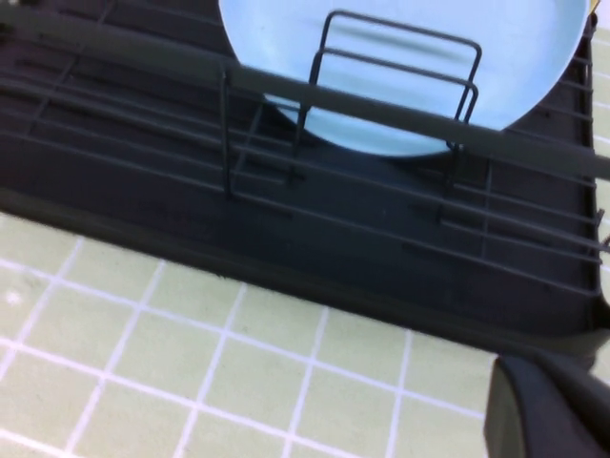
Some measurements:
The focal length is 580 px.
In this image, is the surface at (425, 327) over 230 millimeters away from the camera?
Yes.
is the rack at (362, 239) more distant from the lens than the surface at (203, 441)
Yes.
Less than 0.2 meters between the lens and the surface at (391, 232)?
No.
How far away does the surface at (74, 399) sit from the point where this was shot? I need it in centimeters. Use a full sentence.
Seen from the camera, the surface at (74, 399) lies at a depth of 26.8 centimeters.
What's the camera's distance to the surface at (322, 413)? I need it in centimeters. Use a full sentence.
Along the camera's viewing axis, the surface at (322, 413) is 27.9 centimeters out.
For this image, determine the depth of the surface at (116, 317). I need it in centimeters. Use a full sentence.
From the viewpoint of this photo, the surface at (116, 317) is 28.9 centimeters away.
